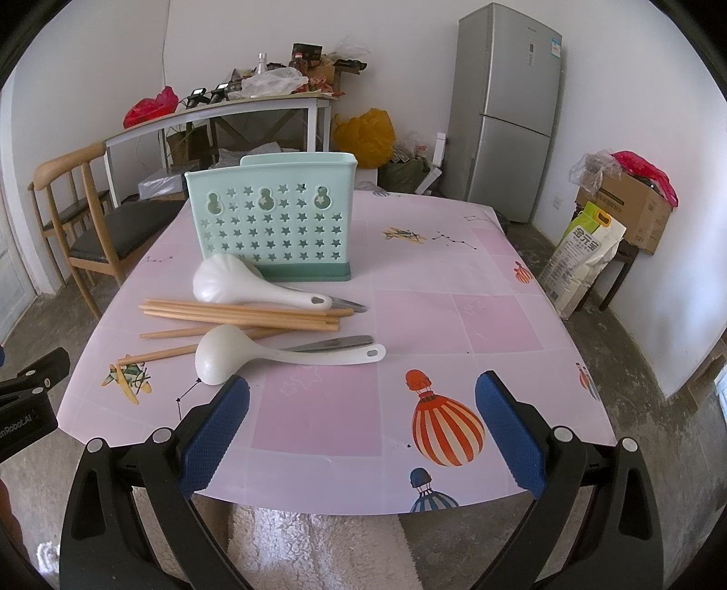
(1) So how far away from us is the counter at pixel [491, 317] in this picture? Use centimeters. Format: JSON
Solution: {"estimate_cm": 29.9}
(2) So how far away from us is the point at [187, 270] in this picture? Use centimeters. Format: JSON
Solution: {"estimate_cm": 33.1}
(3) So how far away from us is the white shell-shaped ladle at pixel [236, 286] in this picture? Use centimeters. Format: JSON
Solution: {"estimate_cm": 27.5}
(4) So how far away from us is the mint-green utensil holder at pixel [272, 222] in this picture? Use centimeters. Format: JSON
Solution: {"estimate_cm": 27.7}
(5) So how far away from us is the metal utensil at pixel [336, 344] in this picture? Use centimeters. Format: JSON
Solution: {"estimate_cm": 25.4}
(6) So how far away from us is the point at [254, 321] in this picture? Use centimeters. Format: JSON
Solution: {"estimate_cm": 25.6}
